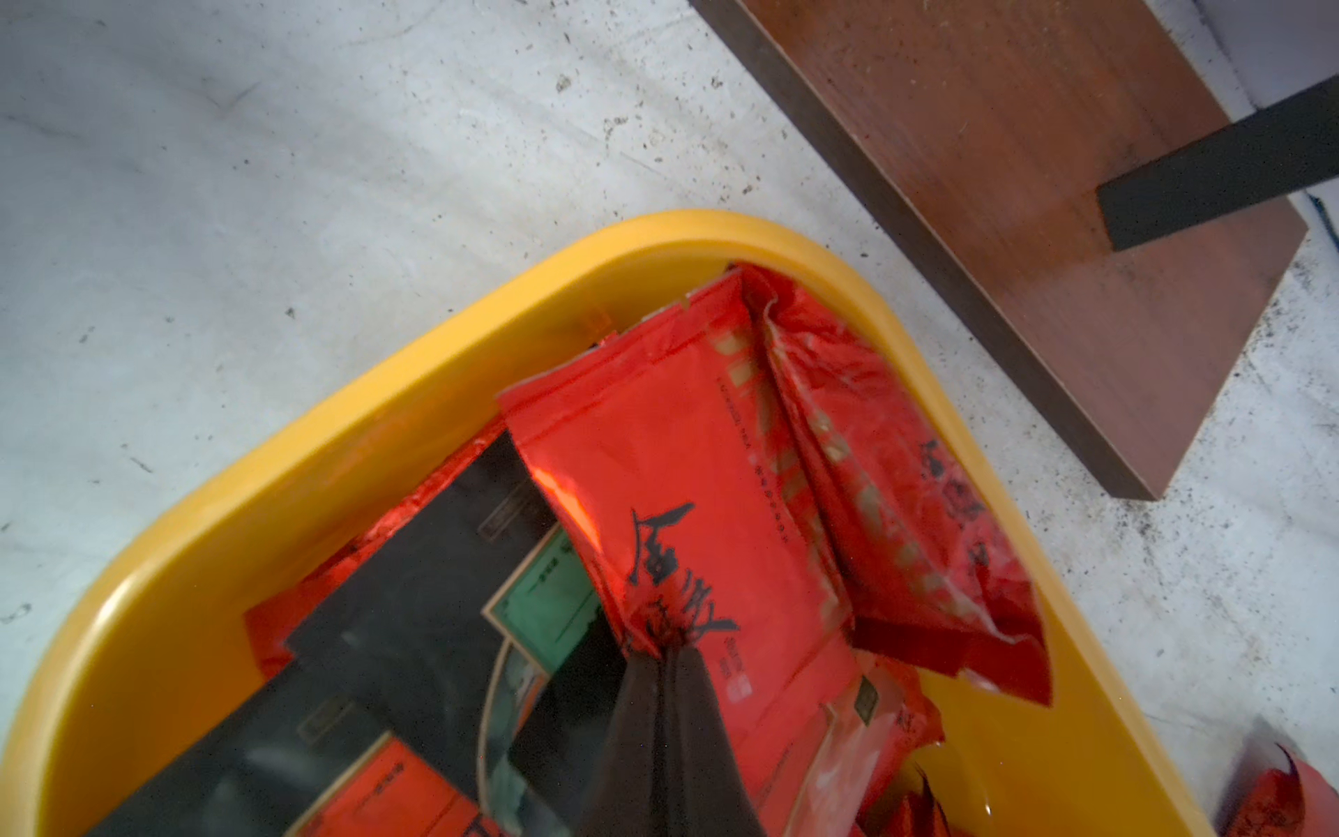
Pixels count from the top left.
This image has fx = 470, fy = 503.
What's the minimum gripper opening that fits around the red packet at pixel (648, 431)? 5.0 centimeters.
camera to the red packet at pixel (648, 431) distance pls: 9.0 centimeters.
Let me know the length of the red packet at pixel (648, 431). 7.7 centimeters.
